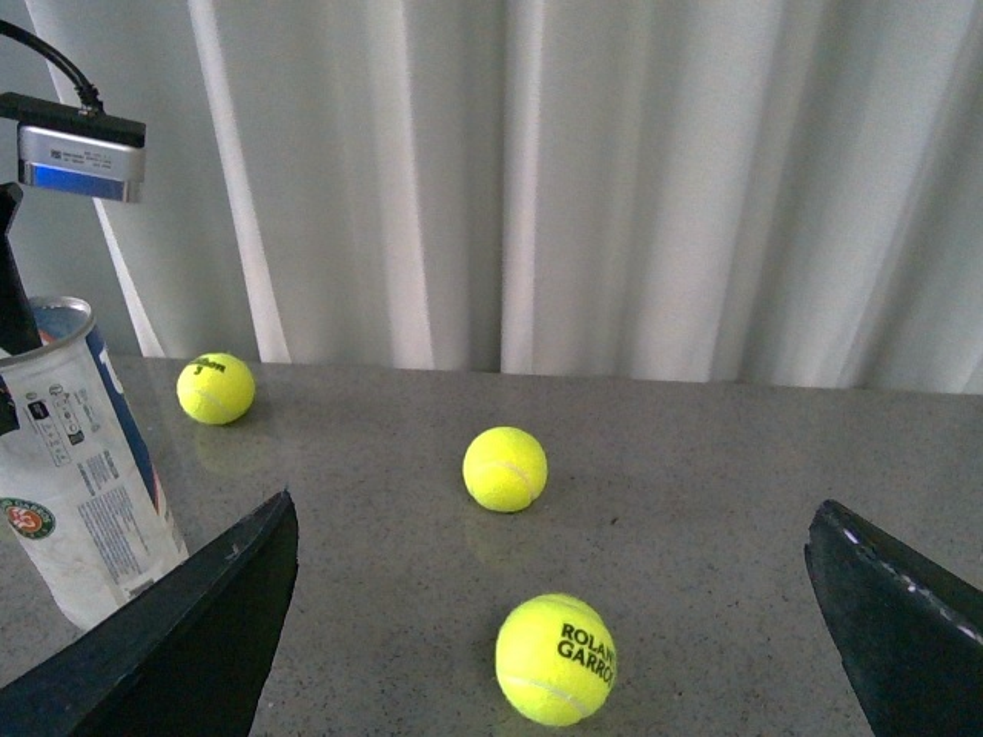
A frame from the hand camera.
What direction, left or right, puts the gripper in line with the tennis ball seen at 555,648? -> Right.
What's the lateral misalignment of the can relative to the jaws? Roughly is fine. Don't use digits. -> Left by twenty-three centimetres.
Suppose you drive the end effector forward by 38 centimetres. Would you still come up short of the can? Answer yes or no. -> No.
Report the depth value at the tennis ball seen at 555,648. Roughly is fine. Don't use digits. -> Thirty-two centimetres.
